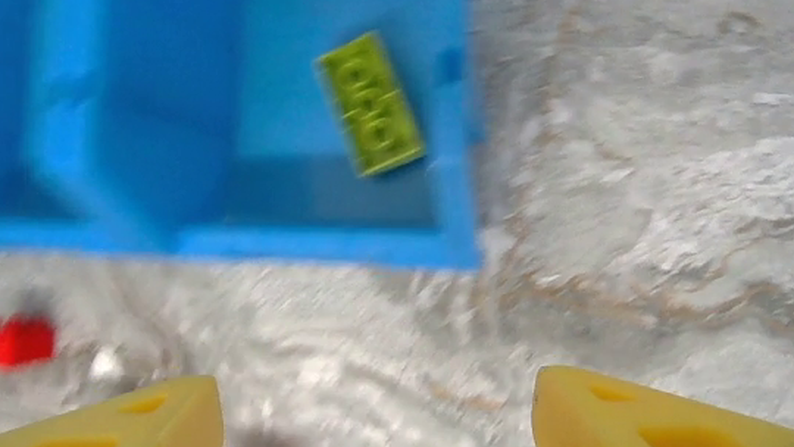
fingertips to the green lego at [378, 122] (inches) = 7.6
